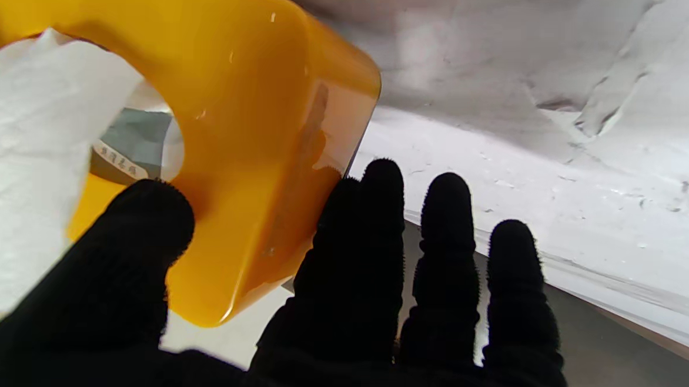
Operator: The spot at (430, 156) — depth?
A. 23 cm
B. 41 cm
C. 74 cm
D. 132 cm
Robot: A
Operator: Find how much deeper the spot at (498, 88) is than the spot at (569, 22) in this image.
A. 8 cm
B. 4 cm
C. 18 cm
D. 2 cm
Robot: B
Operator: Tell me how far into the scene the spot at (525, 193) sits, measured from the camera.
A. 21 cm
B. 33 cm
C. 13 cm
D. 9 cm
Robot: A
